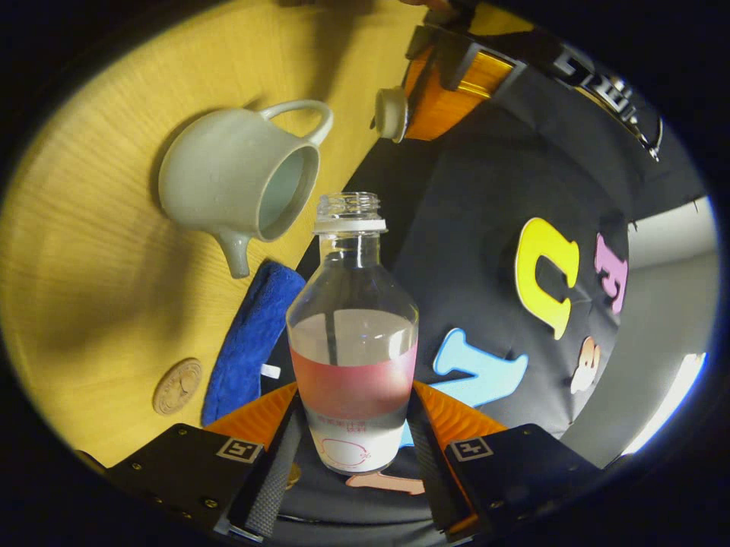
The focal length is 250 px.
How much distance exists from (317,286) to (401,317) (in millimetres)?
35

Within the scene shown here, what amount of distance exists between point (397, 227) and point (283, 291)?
30.2 centimetres

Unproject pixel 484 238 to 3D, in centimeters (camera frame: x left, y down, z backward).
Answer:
(-29.7, -10.1, -54.7)

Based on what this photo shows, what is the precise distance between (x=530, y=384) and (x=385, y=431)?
691 millimetres

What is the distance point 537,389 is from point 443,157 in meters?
0.810

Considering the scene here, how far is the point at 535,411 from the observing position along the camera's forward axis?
51.3 centimetres

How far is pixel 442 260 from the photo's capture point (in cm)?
51.9

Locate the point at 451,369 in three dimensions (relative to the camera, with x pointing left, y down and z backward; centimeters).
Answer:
(-19.6, 24.3, -48.0)

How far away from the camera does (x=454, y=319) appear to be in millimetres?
499

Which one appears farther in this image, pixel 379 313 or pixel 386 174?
pixel 386 174

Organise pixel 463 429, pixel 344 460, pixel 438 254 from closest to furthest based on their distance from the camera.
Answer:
pixel 463 429
pixel 344 460
pixel 438 254

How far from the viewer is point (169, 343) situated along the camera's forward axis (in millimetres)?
162

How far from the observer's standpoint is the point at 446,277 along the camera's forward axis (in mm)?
513

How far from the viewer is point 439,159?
54.6cm

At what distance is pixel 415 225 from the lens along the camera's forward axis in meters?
0.532

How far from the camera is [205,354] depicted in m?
0.244

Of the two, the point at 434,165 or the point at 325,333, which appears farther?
the point at 434,165

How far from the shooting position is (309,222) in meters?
0.430

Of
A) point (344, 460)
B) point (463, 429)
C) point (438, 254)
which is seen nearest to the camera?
point (463, 429)

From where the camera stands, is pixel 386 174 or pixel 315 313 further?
pixel 386 174

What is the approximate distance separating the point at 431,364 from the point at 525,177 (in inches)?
25.13

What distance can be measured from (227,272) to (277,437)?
0.706ft

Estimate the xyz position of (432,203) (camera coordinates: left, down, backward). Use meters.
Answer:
(-0.167, -0.197, -0.559)
